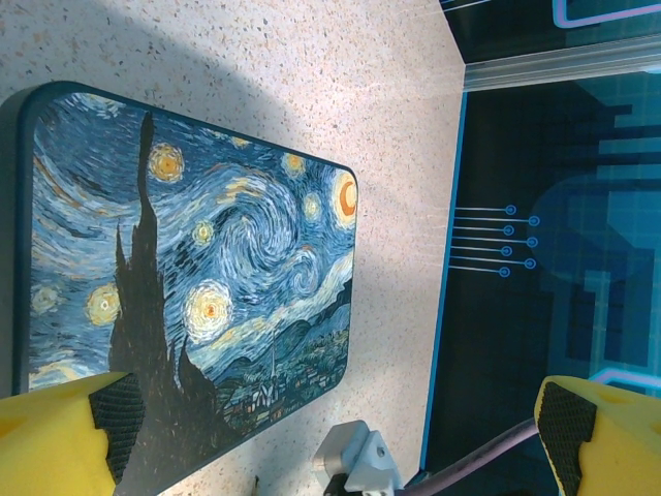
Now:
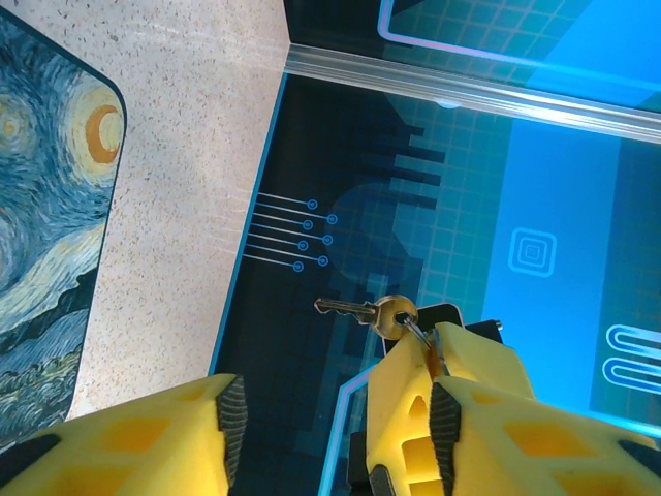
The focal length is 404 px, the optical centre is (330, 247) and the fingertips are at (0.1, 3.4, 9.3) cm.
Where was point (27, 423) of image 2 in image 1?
[329, 367]
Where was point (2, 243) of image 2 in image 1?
[313, 266]
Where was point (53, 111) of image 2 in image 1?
[326, 194]
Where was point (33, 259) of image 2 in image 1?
[325, 274]
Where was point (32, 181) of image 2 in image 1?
[321, 232]
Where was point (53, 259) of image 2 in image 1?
[332, 274]
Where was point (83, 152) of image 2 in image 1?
[340, 211]
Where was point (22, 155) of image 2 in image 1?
[317, 220]
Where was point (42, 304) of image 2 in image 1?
[330, 299]
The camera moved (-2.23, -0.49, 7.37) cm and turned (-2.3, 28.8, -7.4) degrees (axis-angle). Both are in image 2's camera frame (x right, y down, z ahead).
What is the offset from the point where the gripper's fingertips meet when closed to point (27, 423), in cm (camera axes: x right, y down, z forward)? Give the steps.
In image 1: (329, 367)
Lens distortion: small
Corrected for the turn = (329, 367) rotated by (2.3, -28.8, 7.4) degrees = (91, 350)
Disparity in y = 350 - 423 = -73 px
Pixels from centre = 350 - 247 = 103 px
Depth = (focal length · move down - pixels from centre · move ahead) / disparity = (404 · (-0.49) - 103 · 7.37) / (-73) = (-197.96 - 759.11) / (-73) = -957.07 / (-73) = 13.1 cm
Right of the camera ≈ -10.0 cm
Down from the camera ≈ 5.8 cm
From the fingertips = (right, down, depth) - fingertips = (-10.0, 5.8, 13.1) - (0.1, 3.4, 9.3) = (-10.1, 2.4, 3.8) cm
Is that point where the fingertips would close? no
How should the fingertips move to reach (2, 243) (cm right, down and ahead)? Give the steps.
In image 1: (313, 266)
Lens distortion: small
Corrected for the turn = (313, 266) rotated by (2.3, -28.8, 7.4) degrees = (84, 234)
Disparity in x = 84 - 2 = 82 px
Pixels from centre = 84 - 330 = -246 px
Depth = (focal length · move right - pixels from centre · move ahead) / disparity = (404 · (-2.23) - (-246) · 7.37) / 82 = (-900.92 - (-1813.02)) / 82 = 912.1 / 82 = 11.1 cm
Right of the camera ≈ -9.2 cm
Down from the camera ≈ -0.1 cm
From the fingertips = (right, down, depth) - fingertips = (-9.2, -0.1, 11.1) - (0.1, 3.4, 9.3) = (-9.3, -3.5, 1.8) cm
Is that point where the fingertips would close? no
